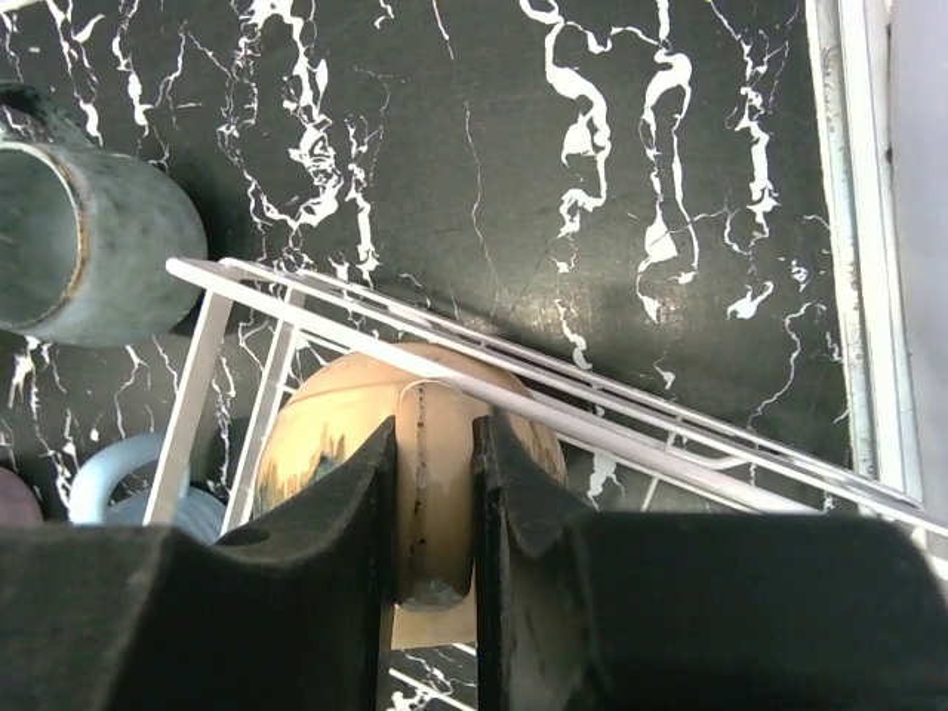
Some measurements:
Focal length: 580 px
Input: Exercise: find the lateral displacement from the fingertips to the light blue mug located at column 199, row 514.
Output: Left: 0.140m.
Input: How far in front of the tool tip does the light blue mug located at column 199, row 514 sit along the gripper's axis, ignoring sideways offset?
Output: 0.055m.
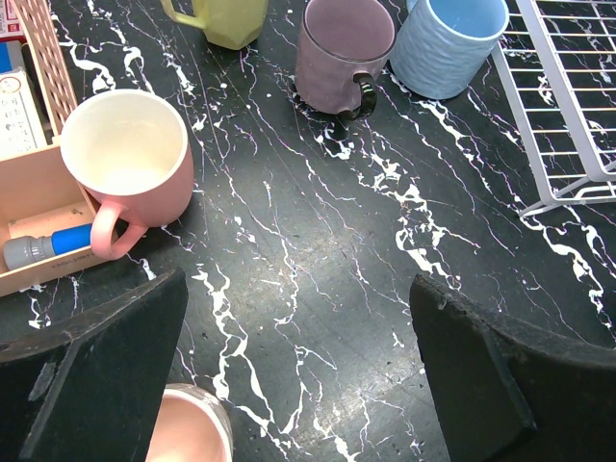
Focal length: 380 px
Input: Exercise: find the lateral displacement from the fingertips to the pink mug located at column 125, row 148.
Output: Left: 0.139m.
Input: How far in front of the tool tip does the blue cup located at column 448, row 38 sit along the gripper's axis, ignoring sideways offset?
Output: 0.300m.
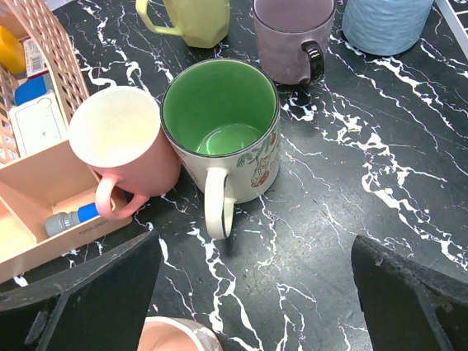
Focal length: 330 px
Input: Exercise: find the lateral displacement from the fingertips to the peach organizer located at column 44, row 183.
Output: Left: 0.219m.
Input: How far in front of the tool tip does the pink mug located at column 116, row 135 sit along the gripper's axis, ignoring sideways offset?
Output: 0.149m.
